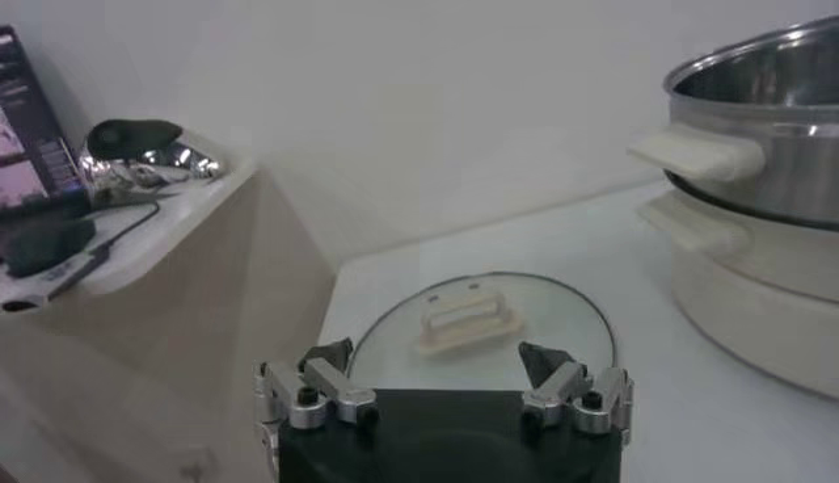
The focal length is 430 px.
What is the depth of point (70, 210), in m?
0.618
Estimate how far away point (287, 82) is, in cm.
62.3
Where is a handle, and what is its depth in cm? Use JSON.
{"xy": [705, 156], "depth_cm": 27.9}
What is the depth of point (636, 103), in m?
0.636
